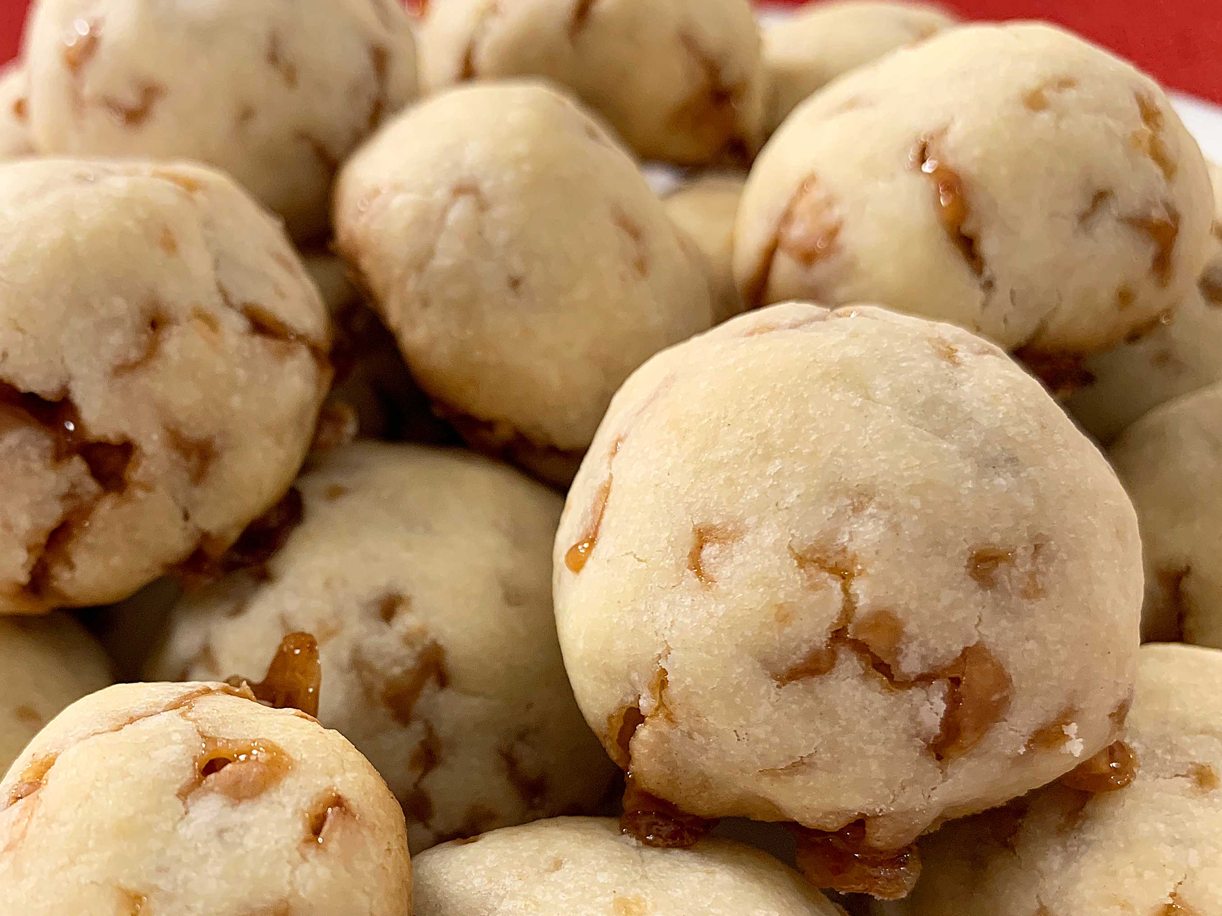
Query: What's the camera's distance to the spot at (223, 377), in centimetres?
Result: 14.8
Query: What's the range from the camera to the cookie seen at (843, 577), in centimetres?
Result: 12.6
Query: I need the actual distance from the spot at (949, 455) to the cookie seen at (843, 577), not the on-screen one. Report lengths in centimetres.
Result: 1.1
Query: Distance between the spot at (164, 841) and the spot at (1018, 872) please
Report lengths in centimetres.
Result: 6.1
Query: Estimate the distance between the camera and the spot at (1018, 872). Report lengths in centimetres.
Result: 14.0
